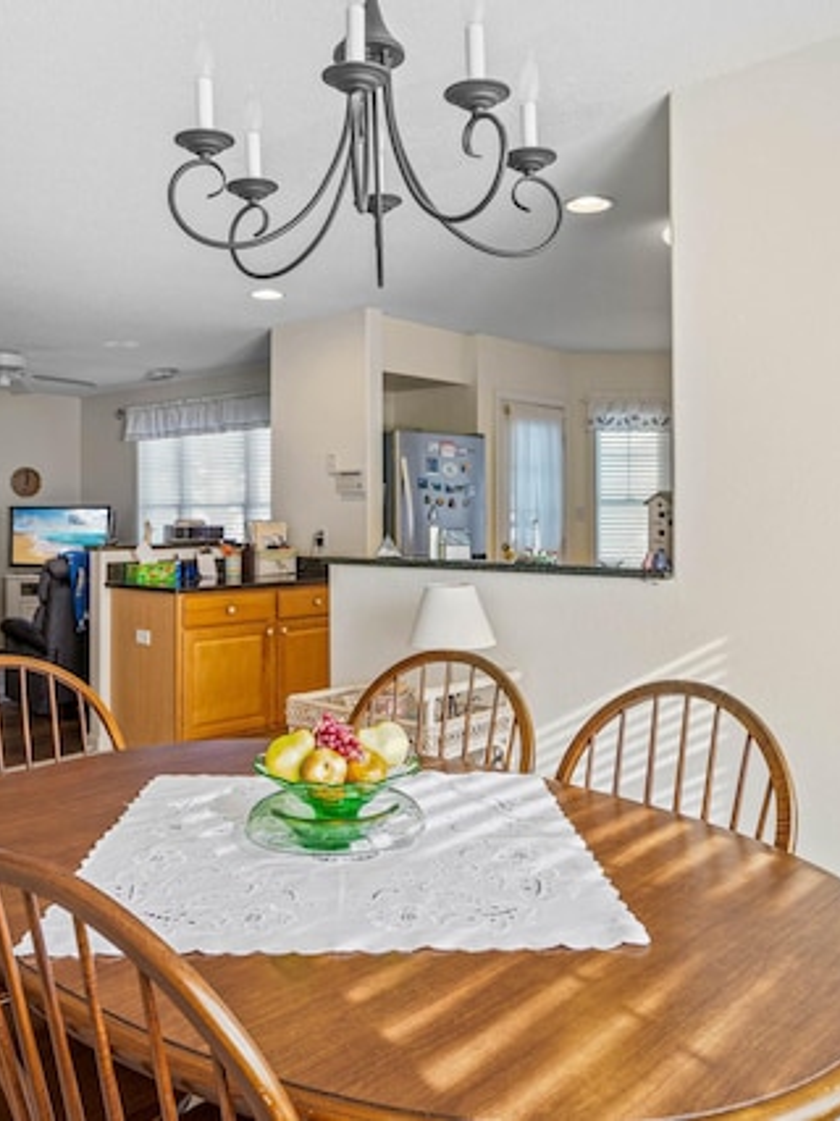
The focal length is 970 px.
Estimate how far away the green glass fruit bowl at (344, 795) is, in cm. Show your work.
Endpoints: (252, 765), (417, 768)
True size ≈ 23.8 cm
Apparent size = √((417 − 252)² + (768 − 765)²) = 165 px
Distance = focal length × true size ÷ apparent size = 970 × 23.8 ÷ 165 = 139.9 cm
